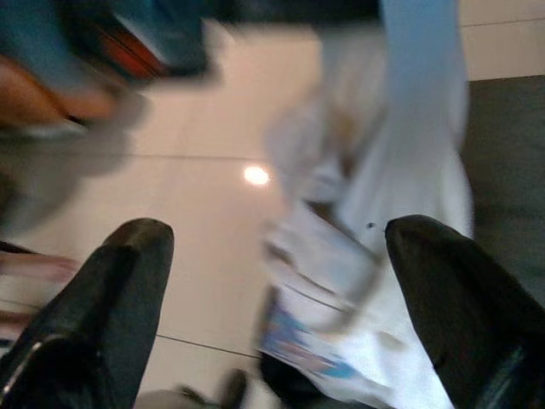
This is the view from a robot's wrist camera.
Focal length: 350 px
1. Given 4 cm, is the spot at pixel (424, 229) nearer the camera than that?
no
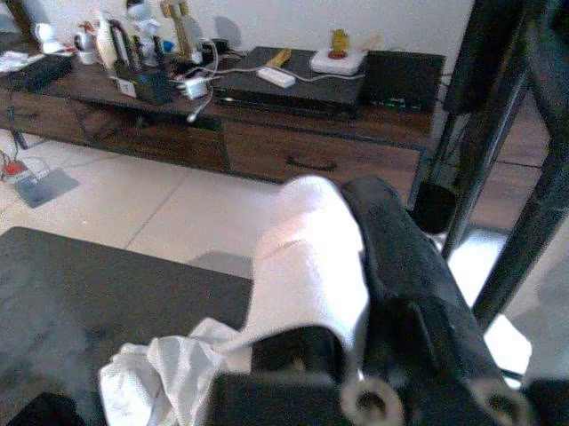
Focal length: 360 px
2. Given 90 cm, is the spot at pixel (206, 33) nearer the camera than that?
no
